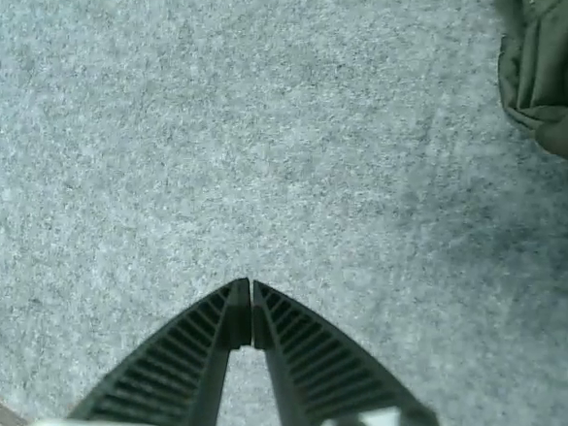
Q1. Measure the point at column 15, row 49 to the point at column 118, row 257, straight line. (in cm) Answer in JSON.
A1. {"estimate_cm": 17.6}

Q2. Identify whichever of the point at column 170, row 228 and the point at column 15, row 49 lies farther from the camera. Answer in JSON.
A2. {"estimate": "point at column 15, row 49"}

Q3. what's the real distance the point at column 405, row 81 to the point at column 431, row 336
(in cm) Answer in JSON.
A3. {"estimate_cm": 12.4}

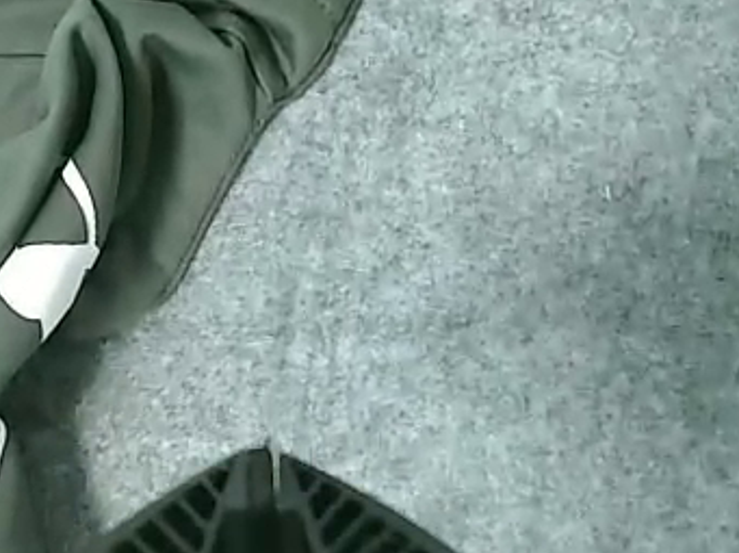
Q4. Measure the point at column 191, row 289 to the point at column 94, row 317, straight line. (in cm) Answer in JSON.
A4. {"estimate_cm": 2.6}

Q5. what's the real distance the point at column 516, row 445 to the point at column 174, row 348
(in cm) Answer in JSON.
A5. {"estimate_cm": 9.0}

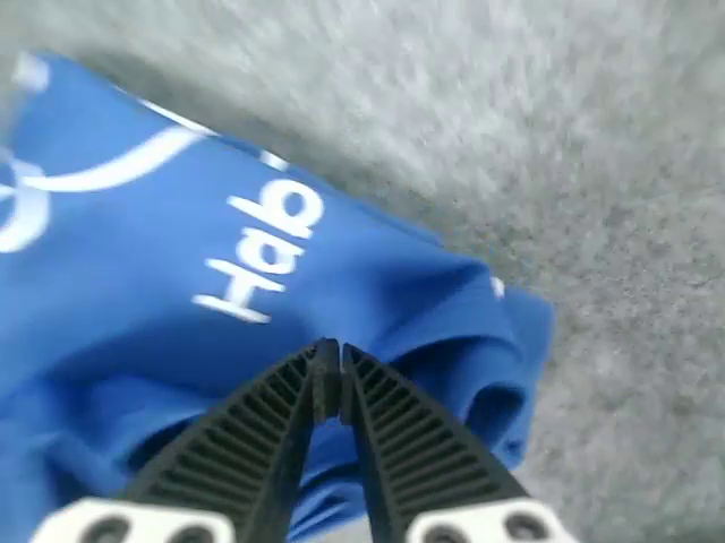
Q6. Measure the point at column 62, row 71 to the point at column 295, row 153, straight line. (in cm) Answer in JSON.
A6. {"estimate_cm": 6.2}

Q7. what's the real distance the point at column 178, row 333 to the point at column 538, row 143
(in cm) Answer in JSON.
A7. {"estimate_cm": 12.0}

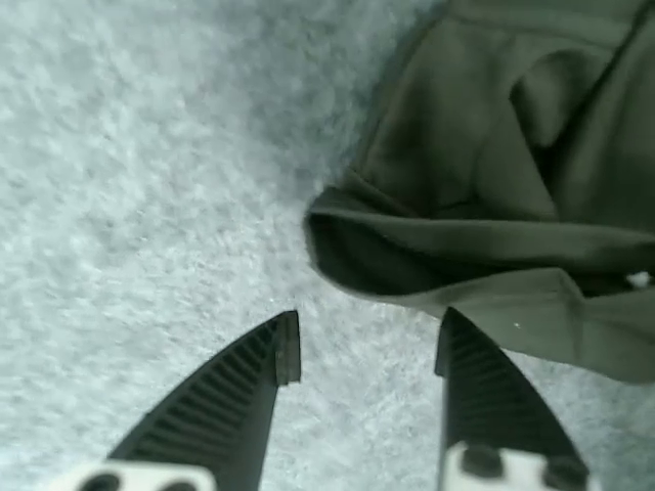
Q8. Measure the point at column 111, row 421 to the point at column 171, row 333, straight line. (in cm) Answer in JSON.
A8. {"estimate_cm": 5.4}

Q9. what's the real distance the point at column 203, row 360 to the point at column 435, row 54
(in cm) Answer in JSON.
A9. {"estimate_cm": 13.8}

